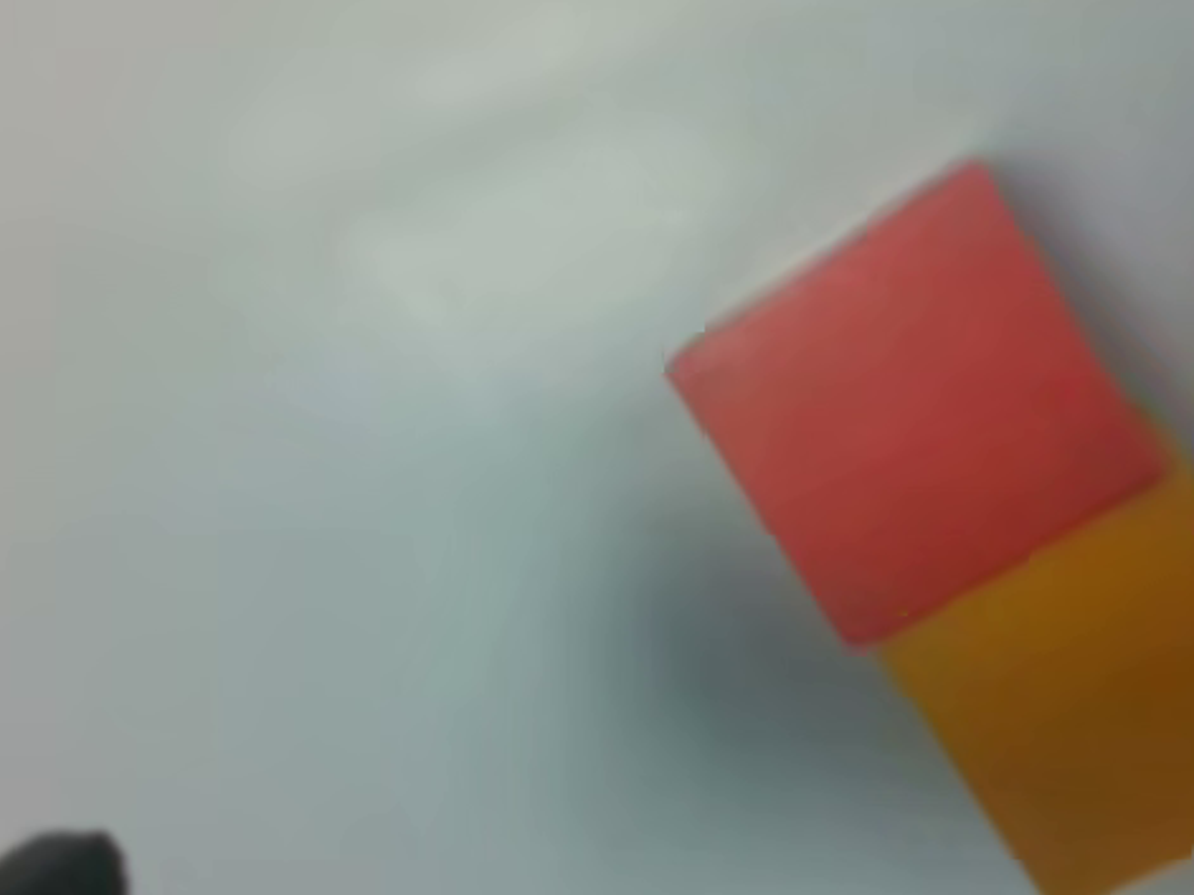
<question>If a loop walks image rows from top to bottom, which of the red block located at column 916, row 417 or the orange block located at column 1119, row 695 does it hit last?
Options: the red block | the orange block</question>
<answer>the orange block</answer>
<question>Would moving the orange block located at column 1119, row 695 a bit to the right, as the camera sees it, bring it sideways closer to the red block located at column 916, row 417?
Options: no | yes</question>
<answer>no</answer>
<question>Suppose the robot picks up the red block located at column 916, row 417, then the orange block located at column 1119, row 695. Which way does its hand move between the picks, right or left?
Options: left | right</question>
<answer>right</answer>
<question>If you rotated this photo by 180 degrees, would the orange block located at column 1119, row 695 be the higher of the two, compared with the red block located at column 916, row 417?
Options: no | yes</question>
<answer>yes</answer>
